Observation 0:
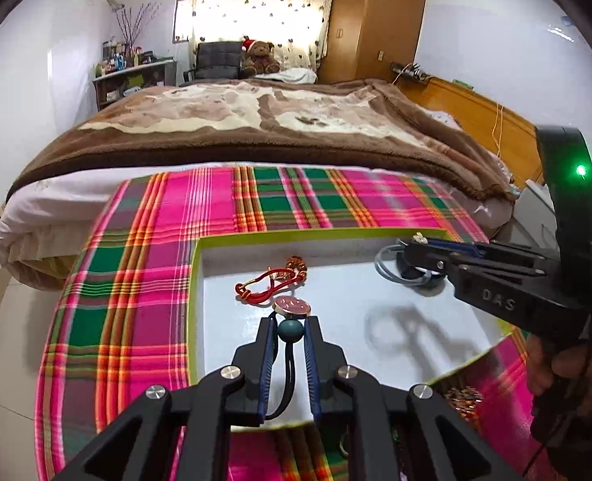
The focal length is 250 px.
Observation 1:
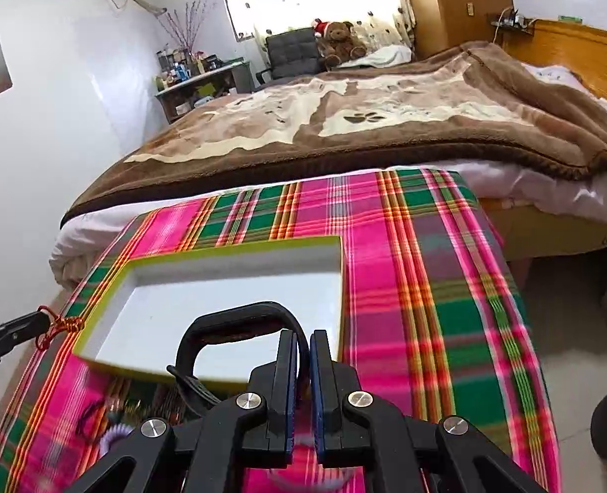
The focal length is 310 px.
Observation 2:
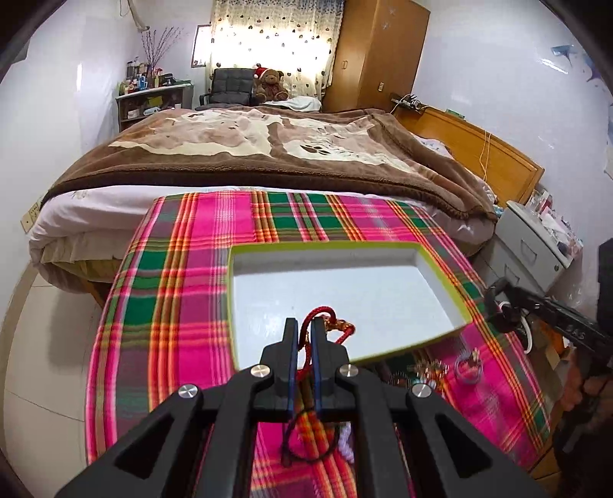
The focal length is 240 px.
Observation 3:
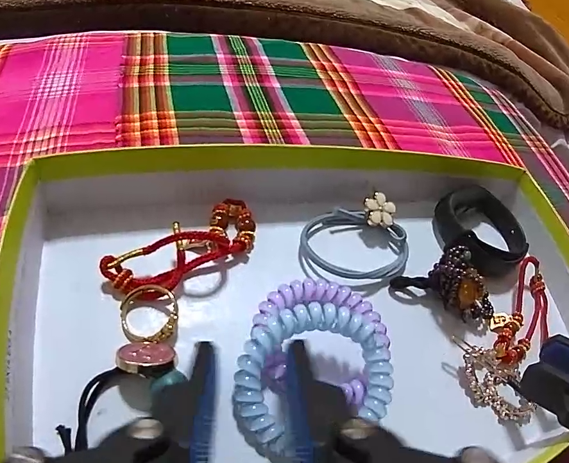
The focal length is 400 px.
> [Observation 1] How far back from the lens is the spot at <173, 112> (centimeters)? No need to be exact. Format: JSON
{"value_cm": 230}
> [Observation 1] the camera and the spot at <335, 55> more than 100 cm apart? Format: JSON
{"value": true}
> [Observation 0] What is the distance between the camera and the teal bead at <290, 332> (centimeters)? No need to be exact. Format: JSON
{"value_cm": 11}
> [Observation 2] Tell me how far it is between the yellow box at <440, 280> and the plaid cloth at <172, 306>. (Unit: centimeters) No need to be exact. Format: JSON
{"value_cm": 34}
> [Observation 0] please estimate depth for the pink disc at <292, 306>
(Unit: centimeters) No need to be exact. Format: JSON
{"value_cm": 12}
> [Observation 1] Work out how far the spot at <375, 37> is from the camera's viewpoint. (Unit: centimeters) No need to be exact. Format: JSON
{"value_cm": 208}
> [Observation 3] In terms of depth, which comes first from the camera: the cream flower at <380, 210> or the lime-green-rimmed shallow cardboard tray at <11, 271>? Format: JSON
{"value": "lime-green-rimmed shallow cardboard tray"}
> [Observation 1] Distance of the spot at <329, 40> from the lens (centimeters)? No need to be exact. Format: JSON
{"value_cm": 207}
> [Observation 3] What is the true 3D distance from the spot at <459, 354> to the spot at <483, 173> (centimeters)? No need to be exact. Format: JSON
{"value_cm": 11}
